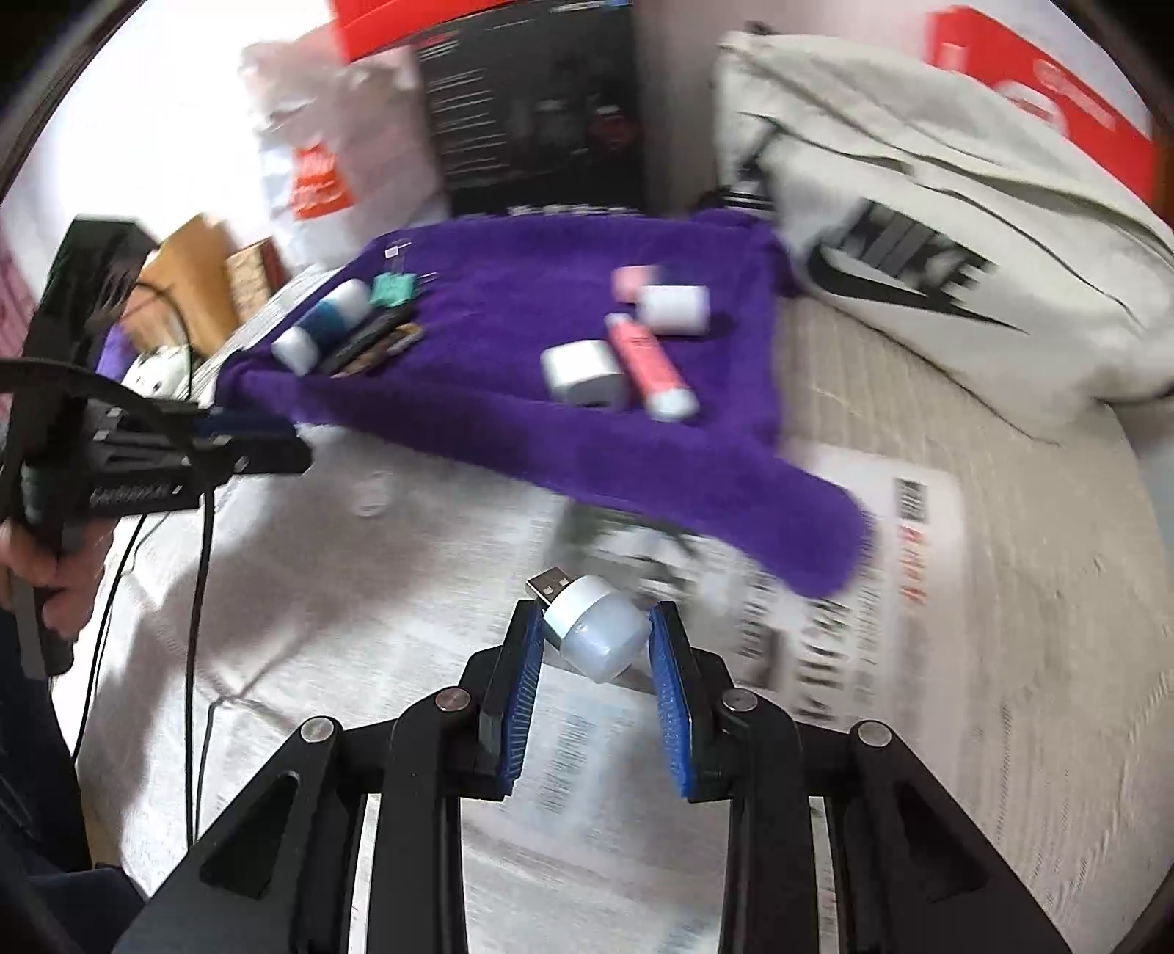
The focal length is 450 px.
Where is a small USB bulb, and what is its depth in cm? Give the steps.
Pixel: (596, 630)
Edges: (556, 648), (610, 586)
Size in the image = √((610 − 556)² + (648 − 586)²) = 82 px
True size ≈ 2.1 cm
Depth = focal length × true size / size in the image = 450 × 2.1 / 82 = 11.5 cm
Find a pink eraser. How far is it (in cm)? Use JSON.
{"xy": [621, 282], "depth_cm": 25.4}
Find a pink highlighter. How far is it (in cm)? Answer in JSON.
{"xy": [666, 395], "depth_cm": 19.2}
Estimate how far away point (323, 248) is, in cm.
36.5
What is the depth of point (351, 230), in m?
0.346
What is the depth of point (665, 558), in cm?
16.5
